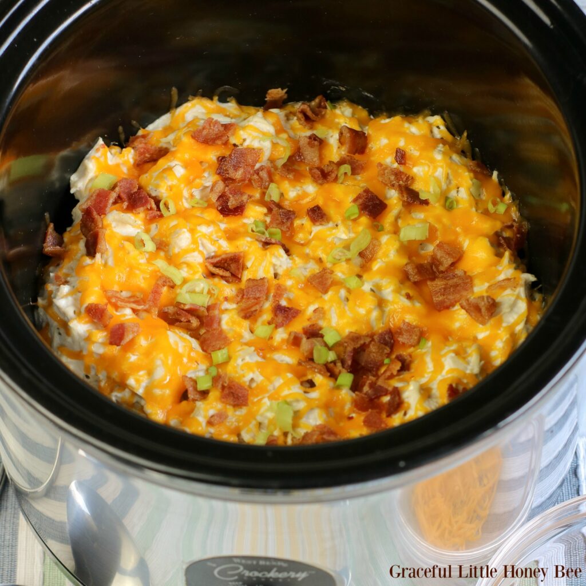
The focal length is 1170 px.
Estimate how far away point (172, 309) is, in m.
0.48
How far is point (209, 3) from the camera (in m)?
0.53
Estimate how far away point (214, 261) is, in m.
0.50
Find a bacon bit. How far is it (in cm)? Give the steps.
Pixel: (238, 164)
Opposite edges: (218, 174), (262, 151)
Apparent size = sqrt((262 - 218)^2 + (174 - 151)^2) = 50 px
Actual size ≈ 2.2 cm
Distance = focal length * actual size / apparent size = 1170 * 2.2 / 50 = 51.5 cm
